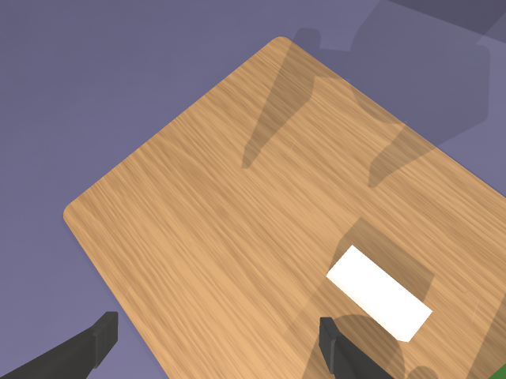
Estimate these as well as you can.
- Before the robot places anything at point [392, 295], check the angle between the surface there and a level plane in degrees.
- Approximately 0°
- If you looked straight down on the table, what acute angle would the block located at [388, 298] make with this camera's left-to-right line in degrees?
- Approximately 44°
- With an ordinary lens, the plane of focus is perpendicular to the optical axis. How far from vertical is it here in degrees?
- Approximately 68°
